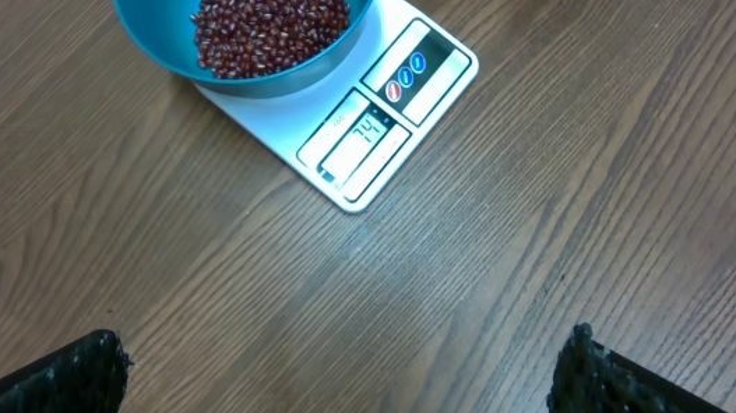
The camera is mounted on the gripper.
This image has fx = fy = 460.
* **camera-to-point (504, 285) distance (inches):** 12.7
* **point (397, 336)-point (669, 402) closer to camera:** point (669, 402)
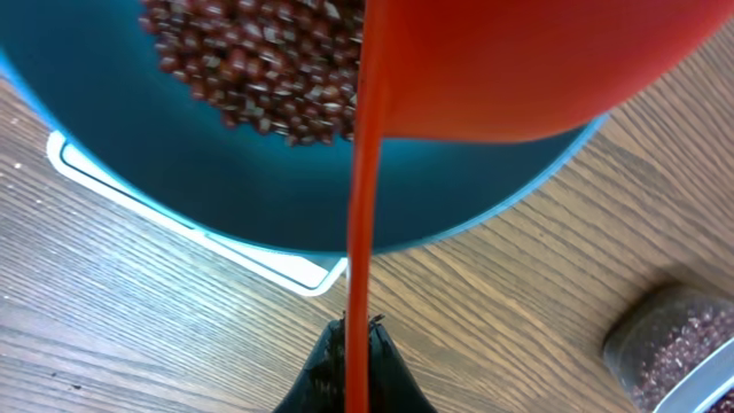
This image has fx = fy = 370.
* **camera-to-point (415, 345) distance (inches):** 9.8
* **point (309, 36)-point (590, 156) closer to camera:** point (309, 36)
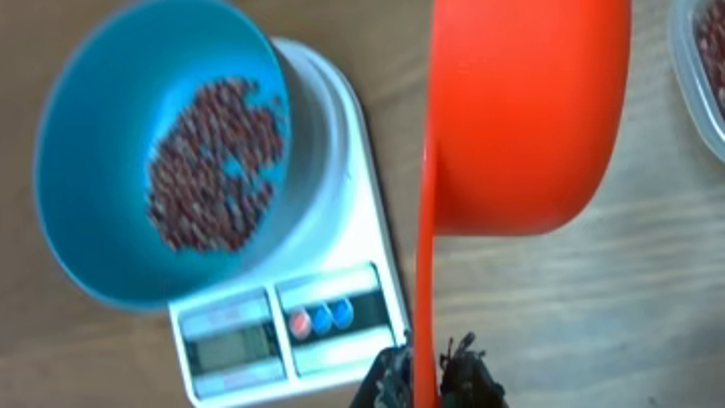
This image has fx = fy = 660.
* **camera-to-point (376, 170) distance (inches):** 16.2
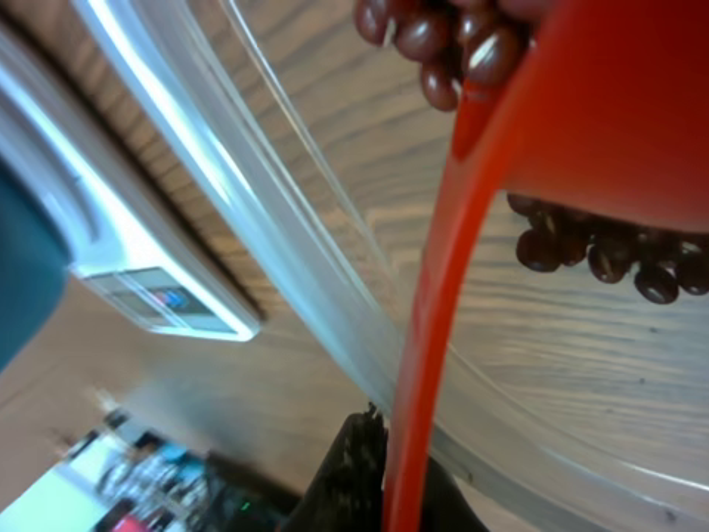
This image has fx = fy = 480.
* **camera-to-point (19, 96) distance (inches):** 7.9
